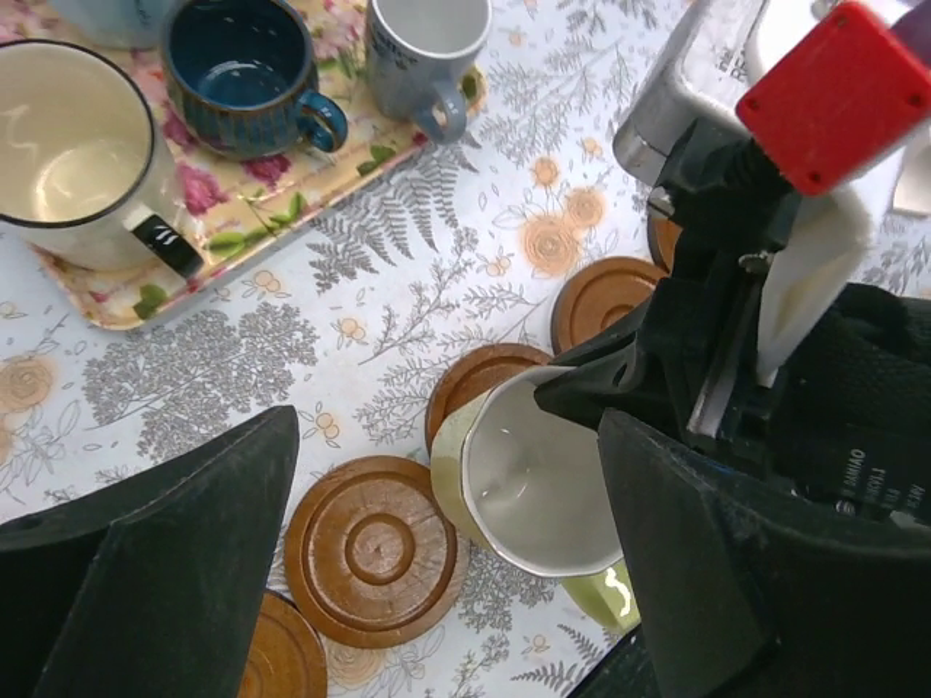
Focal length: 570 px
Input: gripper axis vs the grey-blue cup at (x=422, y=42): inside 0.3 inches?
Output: no
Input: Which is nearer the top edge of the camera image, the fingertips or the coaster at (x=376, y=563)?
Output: the fingertips
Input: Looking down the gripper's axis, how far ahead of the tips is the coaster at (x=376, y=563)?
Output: 1.5 inches
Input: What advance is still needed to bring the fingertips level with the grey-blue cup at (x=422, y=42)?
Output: 9.8 inches
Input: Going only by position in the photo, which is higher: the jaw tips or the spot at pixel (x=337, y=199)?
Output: the spot at pixel (x=337, y=199)
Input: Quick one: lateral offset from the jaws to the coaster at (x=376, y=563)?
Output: 1.8 inches left
